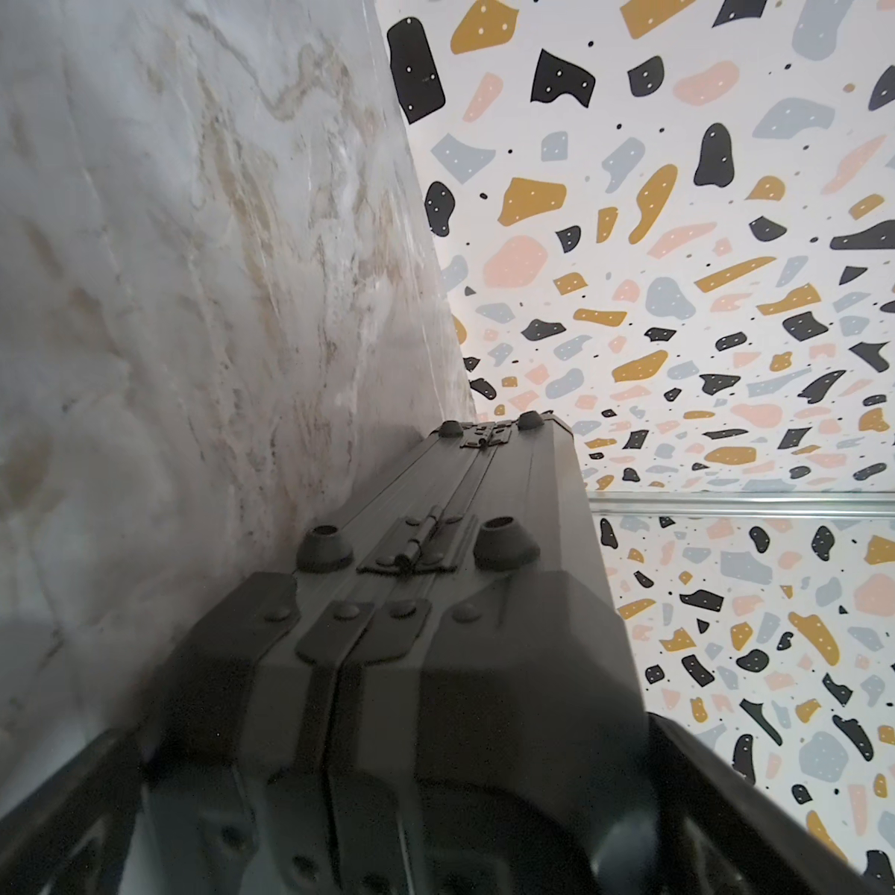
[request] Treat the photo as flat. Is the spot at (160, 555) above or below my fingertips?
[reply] Above
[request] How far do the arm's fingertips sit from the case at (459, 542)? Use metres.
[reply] Approximately 0.061 meters
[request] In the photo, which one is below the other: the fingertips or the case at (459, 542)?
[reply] The fingertips
